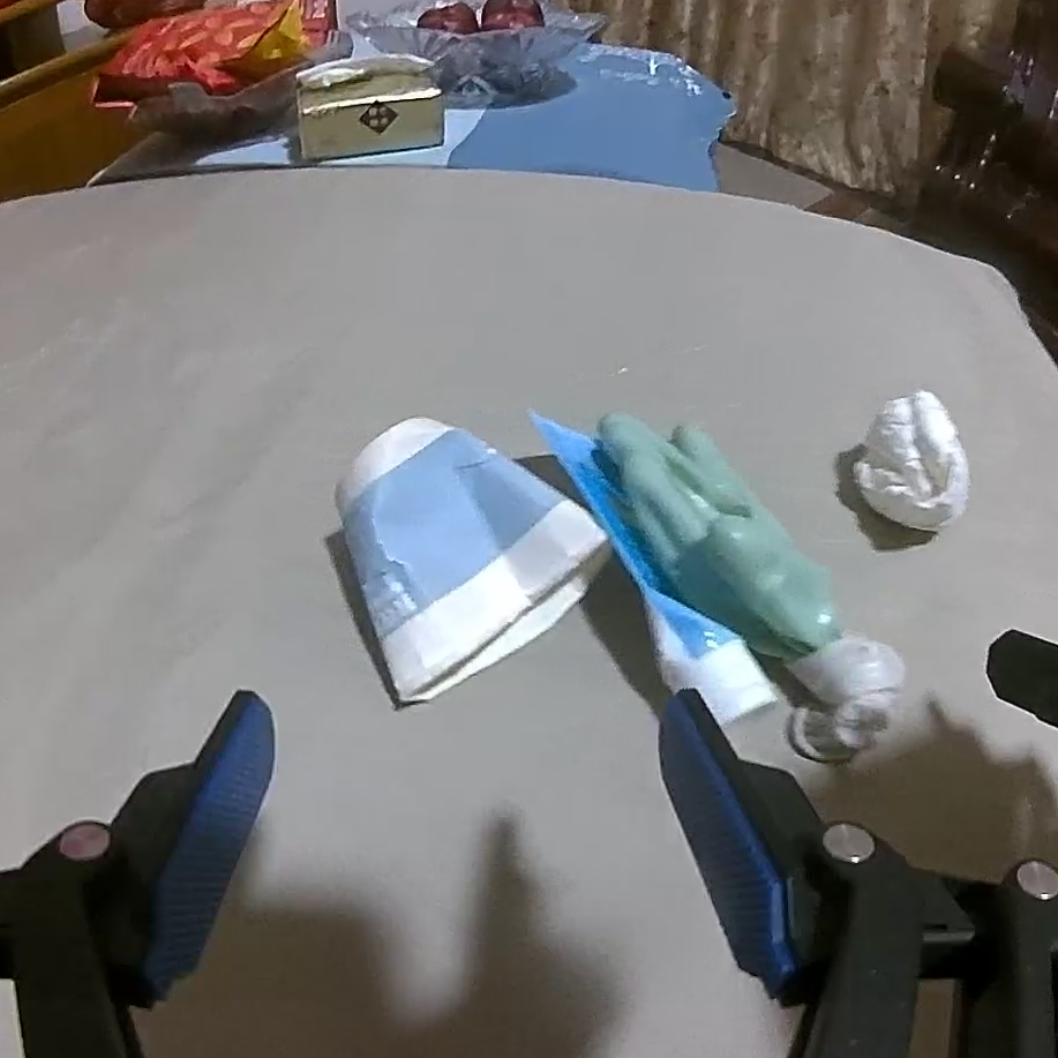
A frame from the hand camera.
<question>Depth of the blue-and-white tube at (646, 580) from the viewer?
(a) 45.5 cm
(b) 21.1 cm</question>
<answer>b</answer>
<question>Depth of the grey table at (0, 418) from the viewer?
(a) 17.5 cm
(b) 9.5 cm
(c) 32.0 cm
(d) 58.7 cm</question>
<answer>c</answer>
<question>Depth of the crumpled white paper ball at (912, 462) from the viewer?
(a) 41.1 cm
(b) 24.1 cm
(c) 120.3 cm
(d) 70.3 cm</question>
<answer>b</answer>
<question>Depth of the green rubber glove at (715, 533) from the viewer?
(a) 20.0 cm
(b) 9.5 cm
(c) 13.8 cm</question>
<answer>a</answer>
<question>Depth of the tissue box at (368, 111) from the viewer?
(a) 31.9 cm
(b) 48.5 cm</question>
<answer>b</answer>
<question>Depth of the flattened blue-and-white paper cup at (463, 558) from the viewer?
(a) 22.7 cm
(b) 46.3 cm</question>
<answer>a</answer>
